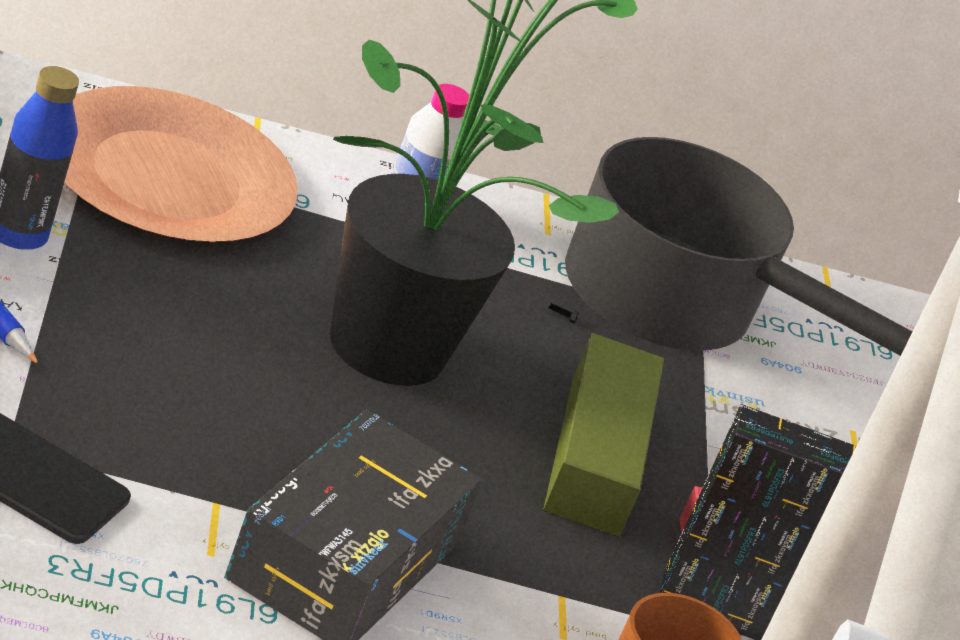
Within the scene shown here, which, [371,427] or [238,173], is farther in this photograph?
[238,173]

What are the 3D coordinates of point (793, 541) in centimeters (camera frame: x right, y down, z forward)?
(22.2, 15.7, 214.7)

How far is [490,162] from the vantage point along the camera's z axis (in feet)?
9.431

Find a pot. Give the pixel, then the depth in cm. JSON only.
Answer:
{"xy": [704, 220], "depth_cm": 258.6}

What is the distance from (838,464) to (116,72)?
97.3 cm

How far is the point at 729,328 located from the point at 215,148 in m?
0.447

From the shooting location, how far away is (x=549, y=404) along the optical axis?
2356 millimetres

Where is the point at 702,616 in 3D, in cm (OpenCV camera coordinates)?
(15.3, 20.4, 208.5)

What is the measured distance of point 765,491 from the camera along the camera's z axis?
2128mm

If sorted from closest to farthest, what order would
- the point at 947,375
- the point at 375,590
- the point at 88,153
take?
the point at 947,375
the point at 375,590
the point at 88,153

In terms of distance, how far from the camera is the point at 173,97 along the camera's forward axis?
2.513 m

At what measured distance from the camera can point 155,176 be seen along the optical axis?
243.3cm

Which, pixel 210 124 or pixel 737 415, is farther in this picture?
pixel 210 124

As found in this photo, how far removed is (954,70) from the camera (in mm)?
2818

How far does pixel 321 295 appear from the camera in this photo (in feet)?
7.805

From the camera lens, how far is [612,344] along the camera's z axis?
235.9cm

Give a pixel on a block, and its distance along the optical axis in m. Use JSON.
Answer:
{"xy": [605, 435], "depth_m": 2.259}

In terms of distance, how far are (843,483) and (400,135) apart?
43.03 inches

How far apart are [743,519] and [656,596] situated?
0.357ft
